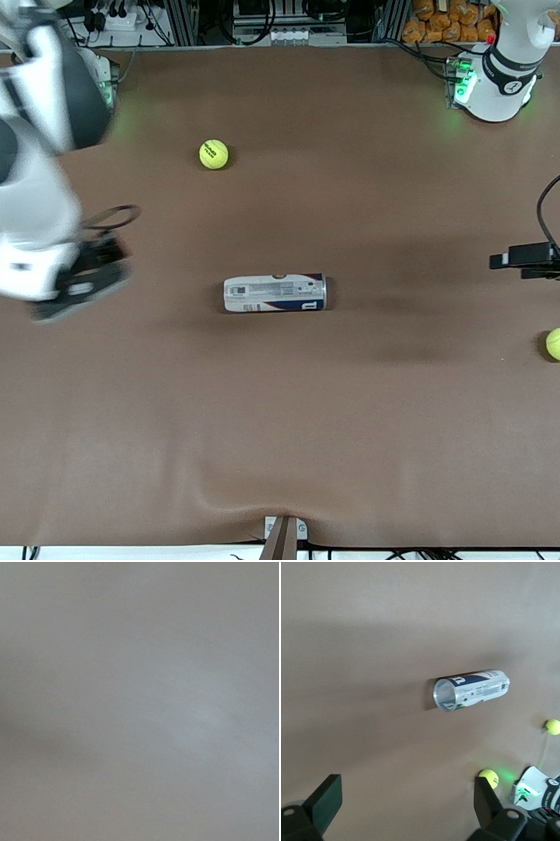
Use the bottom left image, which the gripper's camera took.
(1) How far away does the surface at <229, 681> sit from the point where this was shot?
Solution: I'd estimate 47.8cm.
(2) How distant is the surface at <0, 763> from the surface at <229, 681>?
Solution: Best guess: 28.6cm.
(3) Check: the surface at <137, 589> nearer than 90cm to camera? (Y/N)
Solution: Y
(4) What distance is the surface at <0, 763> from the camera at?
Solution: Estimated at 44.8cm.
(5) what is distance of the surface at <36, 723> to the camera
Solution: The depth is 45.0cm.
(6) Is the surface at <86, 840> less than 33cm away from where the picture was taken? (Y/N)
Solution: N
(7) Taking 20cm as the threshold, is the surface at <220, 838> beyond it from the camera? (Y/N)
Solution: Y
